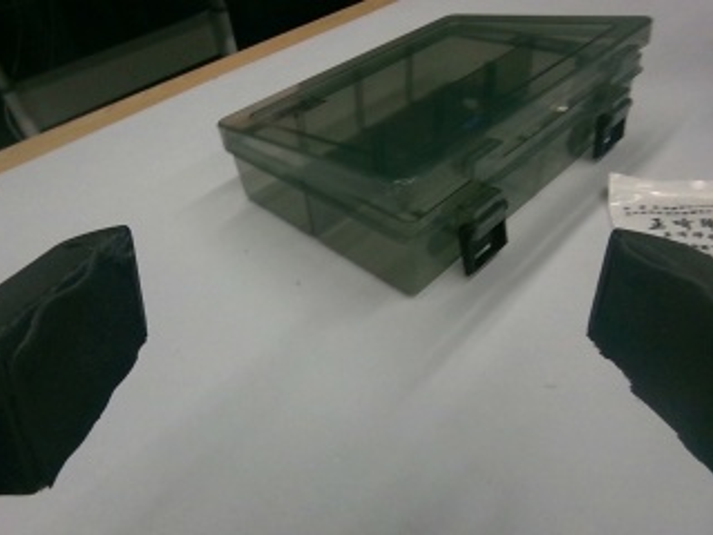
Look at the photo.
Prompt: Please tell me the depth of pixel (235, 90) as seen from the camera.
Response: 40.4 centimeters

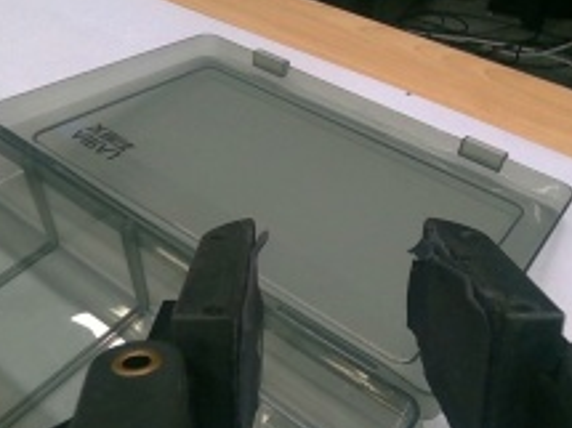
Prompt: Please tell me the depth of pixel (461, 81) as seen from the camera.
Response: 35.5 centimeters

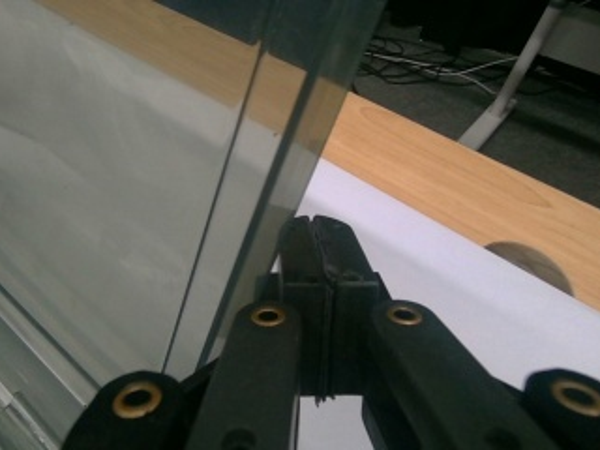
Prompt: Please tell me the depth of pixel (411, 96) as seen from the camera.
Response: 151.5 centimeters

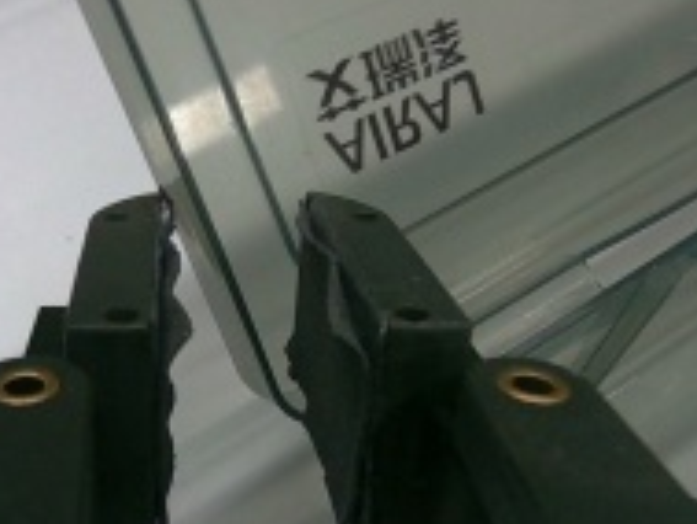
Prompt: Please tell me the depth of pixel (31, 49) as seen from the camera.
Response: 19.3 centimeters

